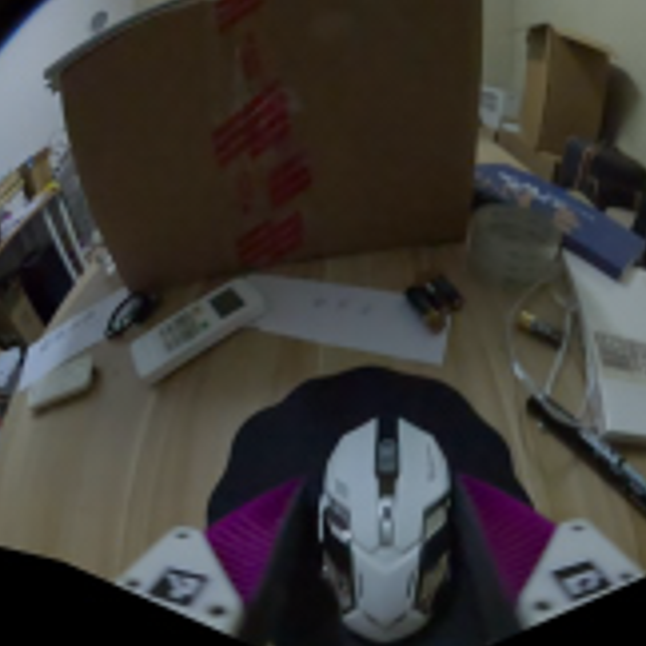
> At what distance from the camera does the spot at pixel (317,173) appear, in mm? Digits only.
306
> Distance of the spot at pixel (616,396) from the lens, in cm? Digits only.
18.4
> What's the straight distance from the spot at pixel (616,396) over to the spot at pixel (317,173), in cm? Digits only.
31.7
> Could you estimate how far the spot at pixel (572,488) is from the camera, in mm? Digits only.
163
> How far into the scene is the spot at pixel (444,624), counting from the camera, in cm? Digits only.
12.2
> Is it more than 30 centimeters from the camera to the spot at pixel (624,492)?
no
